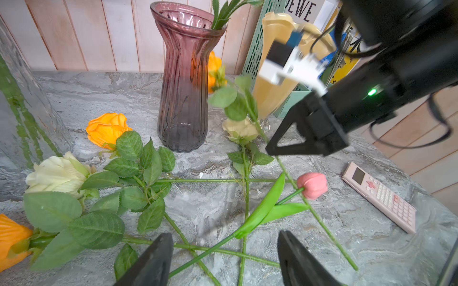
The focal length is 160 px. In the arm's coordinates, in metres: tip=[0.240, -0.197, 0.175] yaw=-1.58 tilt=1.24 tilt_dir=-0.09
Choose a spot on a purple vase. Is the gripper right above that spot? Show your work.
Purple vase: pixel (183, 122)
Going straight down, the gripper lands at: (195, 276)
Gap right in the picture ≈ -0.054 m
Gap up in the picture ≈ 0.195 m
Picture right, in the arm's axes = (cos(yaw), sin(yaw)) = (cos(-1.58), sin(-1.58)) = (-0.009, -1.000)
Picture up, in the arm's axes = (-sin(yaw), cos(yaw)) = (1.000, -0.009)
Move = gap right * picture right + gap up * picture up = -0.054 * (-0.009, -1.000) + 0.195 * (1.000, -0.009) = (0.195, 0.052) m
Goal = tip + move = (0.240, -0.197) + (0.195, 0.052) = (0.435, -0.145) m
Length of the move = sqrt(0.195^2 + 0.052^2) = 0.202 m
Lined up (within 0.02 m)? 0.202 >= 0.02, so no
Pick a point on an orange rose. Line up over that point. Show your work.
Orange rose: pixel (105, 128)
Going straight down, the gripper lands at: (195, 276)
Gap right in the picture ≈ -0.176 m
Gap up in the picture ≈ 0.173 m
Picture right, in the arm's axes = (cos(yaw), sin(yaw)) = (cos(-1.58), sin(-1.58)) = (-0.009, -1.000)
Picture up, in the arm's axes = (-sin(yaw), cos(yaw)) = (1.000, -0.009)
Move = gap right * picture right + gap up * picture up = -0.176 * (-0.009, -1.000) + 0.173 * (1.000, -0.009) = (0.175, 0.174) m
Goal = tip + move = (0.240, -0.197) + (0.175, 0.174) = (0.415, -0.023) m
Length of the move = sqrt(0.175^2 + 0.174^2) = 0.247 m
Lined up already (within 0.02 m)? 0.247 >= 0.02, so no
